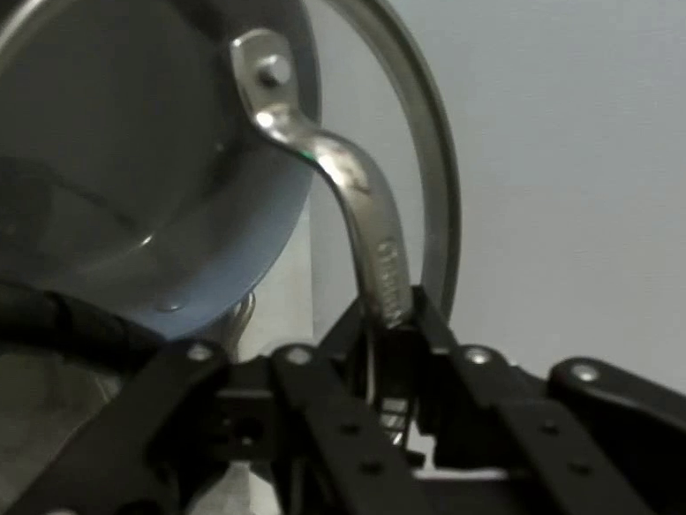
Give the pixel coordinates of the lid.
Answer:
(129, 136)

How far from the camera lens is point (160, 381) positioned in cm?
11.2

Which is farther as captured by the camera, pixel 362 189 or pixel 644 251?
pixel 644 251

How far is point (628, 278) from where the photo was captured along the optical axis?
38.8cm

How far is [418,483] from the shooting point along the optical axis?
0.289 feet

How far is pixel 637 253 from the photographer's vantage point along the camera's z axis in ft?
1.251

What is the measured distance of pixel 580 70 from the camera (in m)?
0.370

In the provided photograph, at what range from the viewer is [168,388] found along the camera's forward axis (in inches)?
4.33

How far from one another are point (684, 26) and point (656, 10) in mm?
15

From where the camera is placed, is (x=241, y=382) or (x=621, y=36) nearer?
(x=241, y=382)

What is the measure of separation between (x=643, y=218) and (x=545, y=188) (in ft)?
0.178

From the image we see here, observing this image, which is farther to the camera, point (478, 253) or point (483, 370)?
point (478, 253)

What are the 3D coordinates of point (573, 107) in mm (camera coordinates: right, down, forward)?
(126, -83, 377)

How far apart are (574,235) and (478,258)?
63 mm

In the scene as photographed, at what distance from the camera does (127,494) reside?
3.46 inches

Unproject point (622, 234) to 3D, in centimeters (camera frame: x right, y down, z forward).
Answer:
(15.5, -1.2, 38.2)

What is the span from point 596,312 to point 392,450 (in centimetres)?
33.8

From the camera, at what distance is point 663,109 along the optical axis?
35.5 cm
